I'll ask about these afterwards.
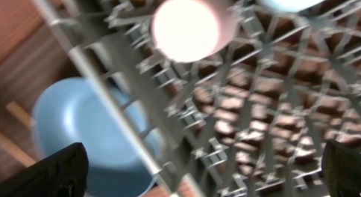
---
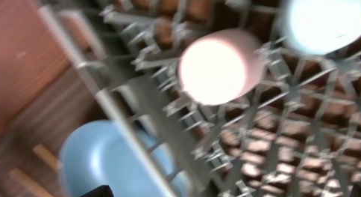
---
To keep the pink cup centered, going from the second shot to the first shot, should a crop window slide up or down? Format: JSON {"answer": "up"}
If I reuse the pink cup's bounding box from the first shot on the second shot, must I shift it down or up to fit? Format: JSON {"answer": "down"}
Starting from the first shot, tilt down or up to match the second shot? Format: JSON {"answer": "up"}
